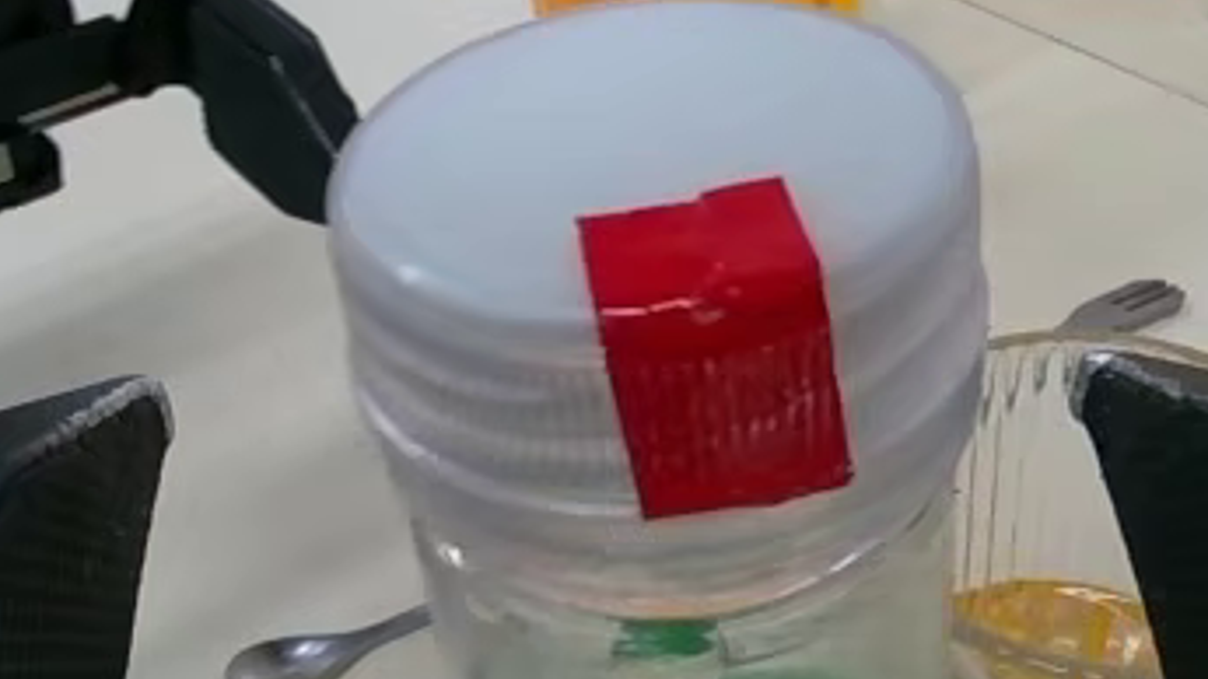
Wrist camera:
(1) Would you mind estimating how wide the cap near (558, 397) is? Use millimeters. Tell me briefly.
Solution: A grasp on the cap near (558, 397) requires a jaw opening of about 36 millimeters.
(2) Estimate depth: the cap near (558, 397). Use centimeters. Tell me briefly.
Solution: The cap near (558, 397) is at a depth of 6.9 centimeters.
